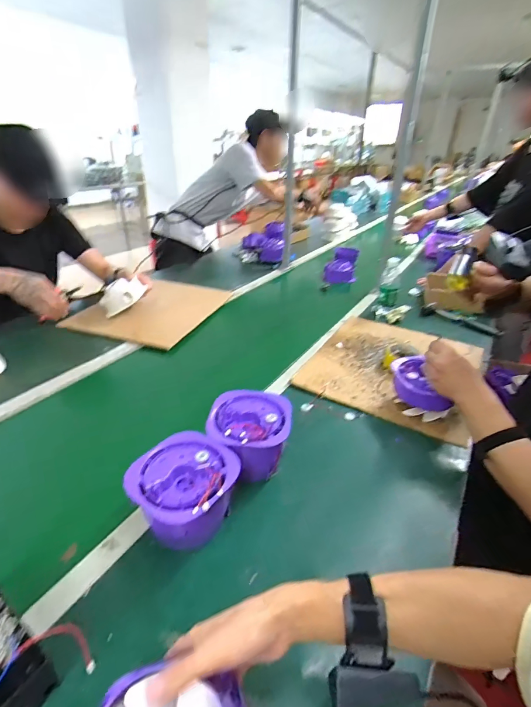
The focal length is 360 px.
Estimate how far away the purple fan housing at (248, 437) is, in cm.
63.5
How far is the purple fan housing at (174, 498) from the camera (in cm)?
53.4
